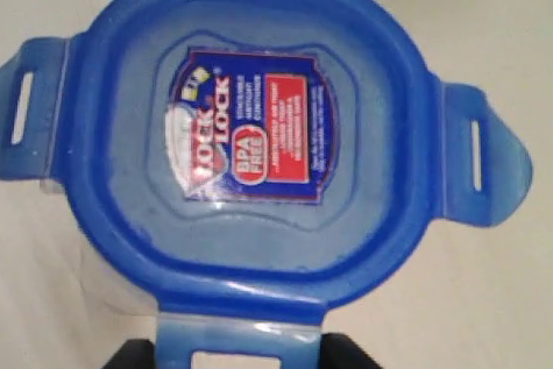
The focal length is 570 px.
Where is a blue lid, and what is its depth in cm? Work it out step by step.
Pixel: (256, 148)
Opposite edges: (113, 265), (392, 19)
Apparent size = sqrt((392 - 113)**2 + (265 - 19)**2) = 372 px
Real size ~ 8.5 cm
Depth = focal length * real size / apparent size = 570 * 8.5 / 372 = 13.0 cm
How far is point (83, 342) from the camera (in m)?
0.28
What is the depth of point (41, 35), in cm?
28.9
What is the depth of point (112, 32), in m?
0.12
